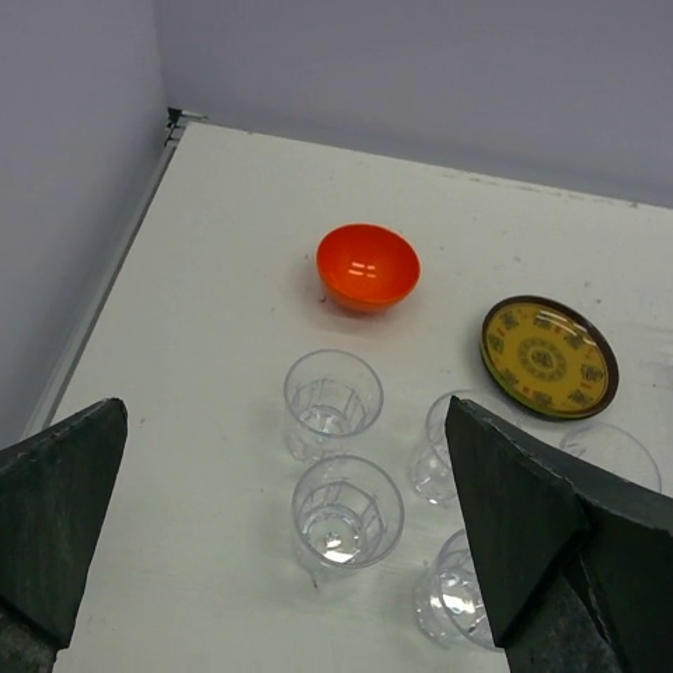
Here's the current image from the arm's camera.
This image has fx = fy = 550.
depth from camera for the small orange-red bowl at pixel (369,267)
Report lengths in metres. 0.615 m.
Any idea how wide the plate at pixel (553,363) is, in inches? 5.9 in.
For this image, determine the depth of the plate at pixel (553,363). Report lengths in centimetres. 58.3 cm.
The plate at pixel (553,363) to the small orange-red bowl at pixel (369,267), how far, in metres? 0.224 m.
